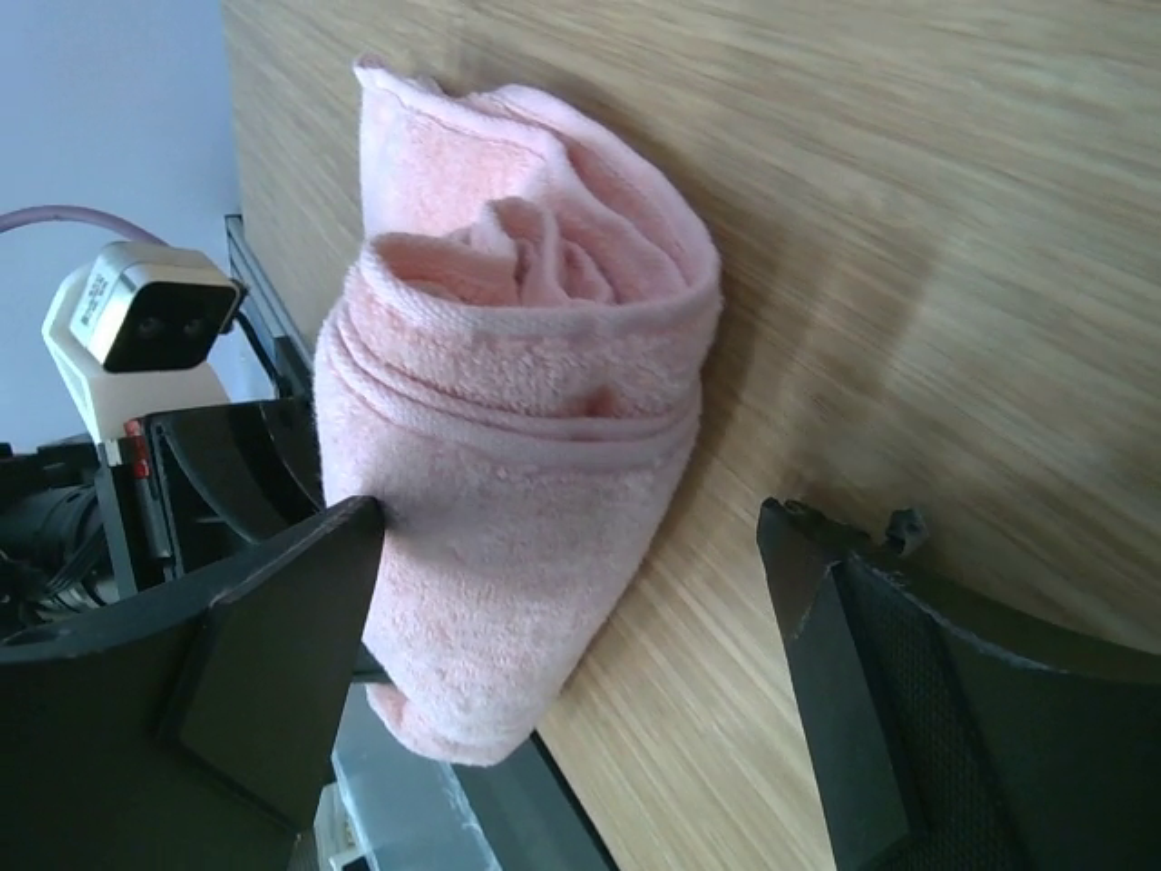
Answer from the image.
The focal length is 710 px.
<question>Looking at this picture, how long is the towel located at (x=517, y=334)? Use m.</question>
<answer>0.199</answer>
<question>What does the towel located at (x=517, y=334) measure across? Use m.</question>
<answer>0.079</answer>
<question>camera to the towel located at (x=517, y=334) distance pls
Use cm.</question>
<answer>12.5</answer>
